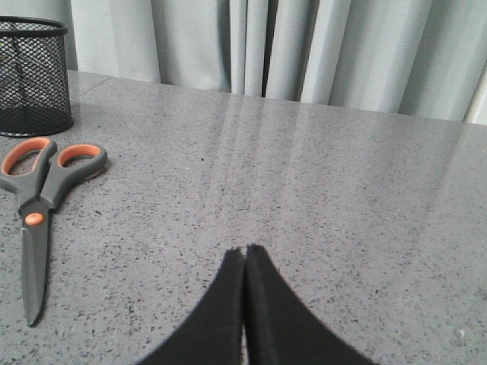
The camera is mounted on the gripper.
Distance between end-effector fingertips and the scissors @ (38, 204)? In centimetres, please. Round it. 19
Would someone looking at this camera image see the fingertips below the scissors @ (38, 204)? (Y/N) Y
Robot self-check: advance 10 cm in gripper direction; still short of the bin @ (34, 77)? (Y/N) Y
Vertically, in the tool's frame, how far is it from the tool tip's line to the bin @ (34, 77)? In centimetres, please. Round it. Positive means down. -3
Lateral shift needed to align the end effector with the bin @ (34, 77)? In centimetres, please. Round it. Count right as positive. -19
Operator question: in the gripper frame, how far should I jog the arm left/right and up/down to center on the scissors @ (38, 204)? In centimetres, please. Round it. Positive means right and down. -14, 4
